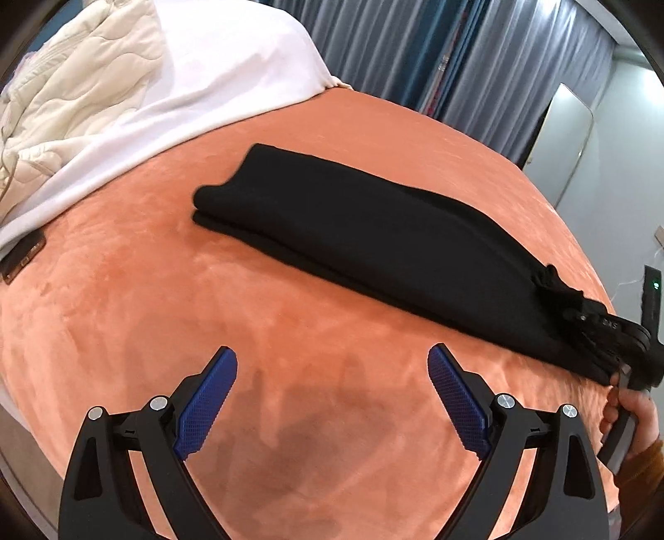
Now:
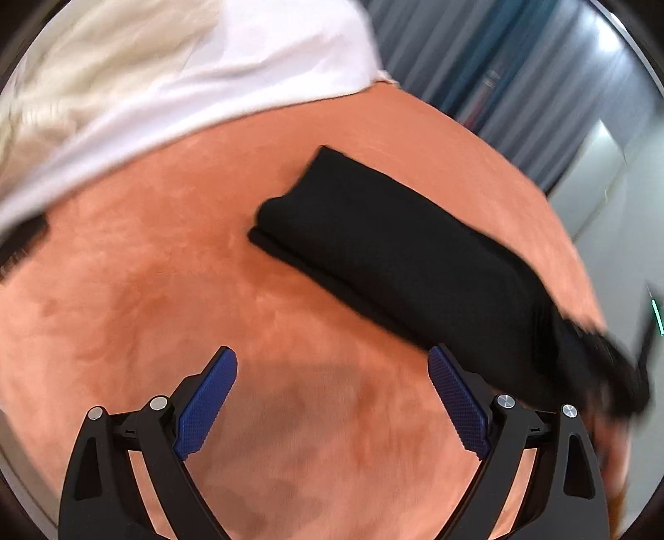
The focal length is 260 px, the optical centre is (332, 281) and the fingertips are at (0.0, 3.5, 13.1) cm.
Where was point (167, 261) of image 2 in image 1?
[131, 243]
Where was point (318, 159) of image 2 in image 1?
[250, 153]
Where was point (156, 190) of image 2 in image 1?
[124, 201]
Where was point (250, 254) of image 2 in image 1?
[197, 232]
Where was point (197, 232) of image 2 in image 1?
[154, 222]
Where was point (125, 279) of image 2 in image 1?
[101, 259]
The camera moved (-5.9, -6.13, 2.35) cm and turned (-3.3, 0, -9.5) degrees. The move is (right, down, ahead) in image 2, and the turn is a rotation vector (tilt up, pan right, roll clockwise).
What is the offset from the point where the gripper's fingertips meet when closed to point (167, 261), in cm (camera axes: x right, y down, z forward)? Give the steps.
Same point in image 1: (131, 243)
Lens distortion: too large to triangulate
Depth ≈ 16.2 cm
Right of the camera ≈ -12.1 cm
Down from the camera ≈ -1.5 cm
Offset = (right, down, depth) - fingertips = (-12.1, -1.5, 16.2) - (0.0, 3.5, 13.1) = (-12.1, -5.0, 3.1) cm
Between the fingers? no
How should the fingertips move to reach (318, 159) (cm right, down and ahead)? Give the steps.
Same point in image 1: (250, 153)
Lens distortion: too large to triangulate
Depth ≈ 25.3 cm
Right of the camera ≈ -1.5 cm
Down from the camera ≈ -12.9 cm
Offset = (right, down, depth) - fingertips = (-1.5, -12.9, 25.3) - (0.0, 3.5, 13.1) = (-1.5, -16.4, 12.2) cm
Between the fingers? no
